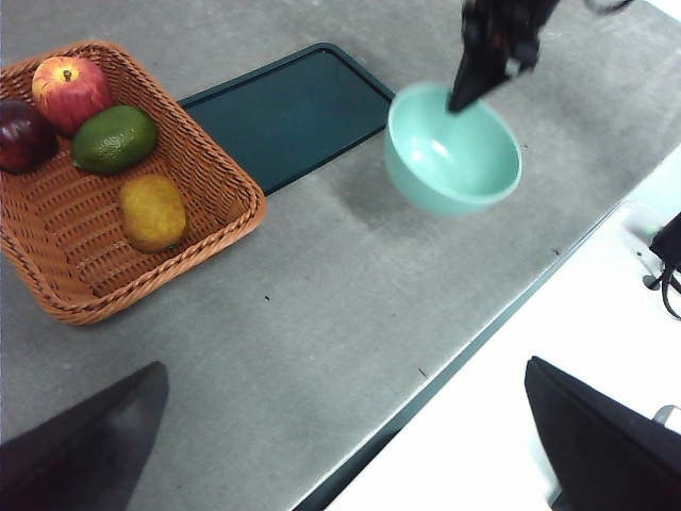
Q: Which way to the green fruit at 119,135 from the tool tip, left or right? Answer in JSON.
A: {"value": "left"}
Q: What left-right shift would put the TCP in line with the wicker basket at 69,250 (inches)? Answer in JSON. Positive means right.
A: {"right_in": -9.9}
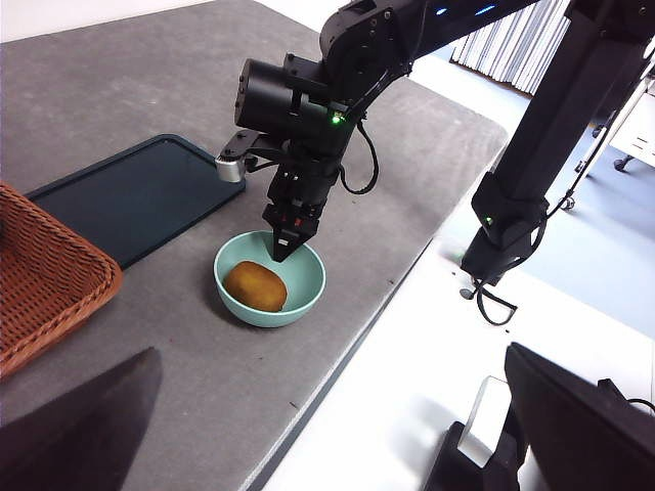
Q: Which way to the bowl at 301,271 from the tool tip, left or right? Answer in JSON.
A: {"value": "left"}
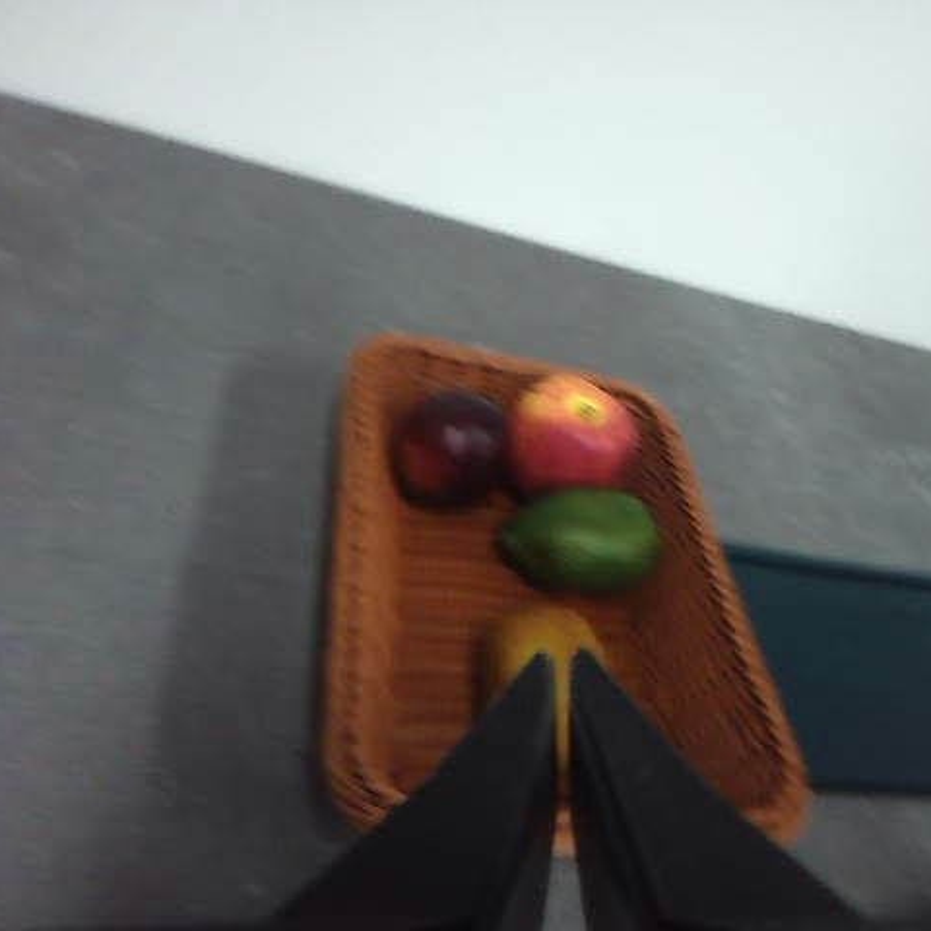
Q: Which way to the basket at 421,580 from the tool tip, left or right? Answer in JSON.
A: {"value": "left"}
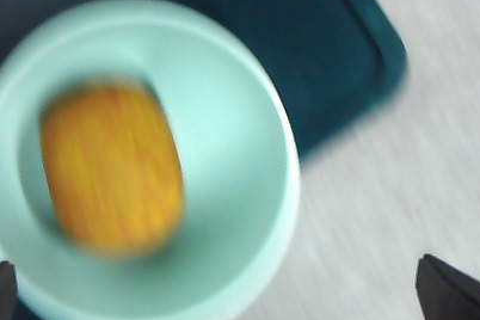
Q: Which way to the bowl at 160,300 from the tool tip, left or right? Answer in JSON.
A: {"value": "left"}
